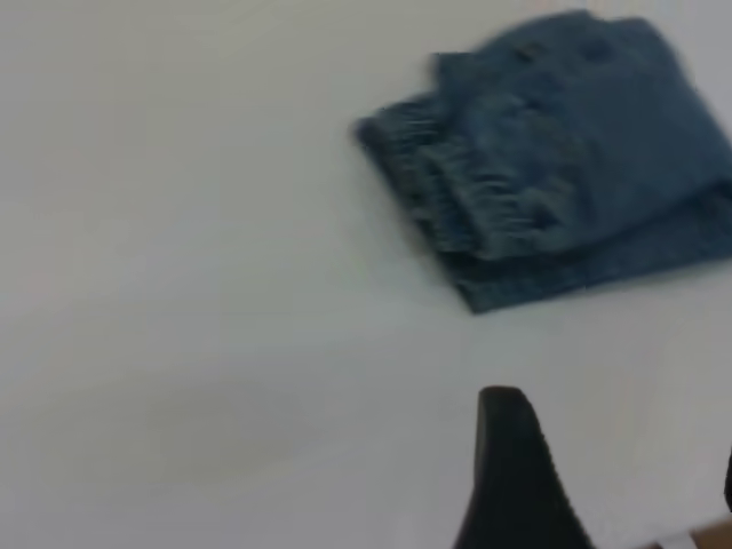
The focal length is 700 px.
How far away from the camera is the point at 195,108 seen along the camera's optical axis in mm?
567

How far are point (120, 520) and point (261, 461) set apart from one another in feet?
0.274

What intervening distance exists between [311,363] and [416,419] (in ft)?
0.256

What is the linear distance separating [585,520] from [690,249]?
0.702ft

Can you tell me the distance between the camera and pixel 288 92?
0.587 metres

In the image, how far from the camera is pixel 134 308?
469 millimetres

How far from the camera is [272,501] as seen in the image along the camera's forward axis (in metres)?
0.414

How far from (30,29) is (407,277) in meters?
0.387

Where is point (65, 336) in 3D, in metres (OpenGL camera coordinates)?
(-0.197, -0.035, -0.453)

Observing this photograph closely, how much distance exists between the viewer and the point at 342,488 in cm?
42.1

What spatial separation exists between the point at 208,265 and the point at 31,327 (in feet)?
0.387

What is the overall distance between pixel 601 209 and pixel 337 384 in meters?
0.214

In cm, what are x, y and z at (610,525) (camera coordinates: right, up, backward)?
(14.2, -14.7, -42.5)

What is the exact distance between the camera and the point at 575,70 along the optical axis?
549 mm

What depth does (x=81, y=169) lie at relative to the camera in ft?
1.716

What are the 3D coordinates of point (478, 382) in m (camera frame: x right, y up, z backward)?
(0.070, -0.067, -0.466)

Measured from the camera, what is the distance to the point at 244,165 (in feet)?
1.781

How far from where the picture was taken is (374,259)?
0.510 metres
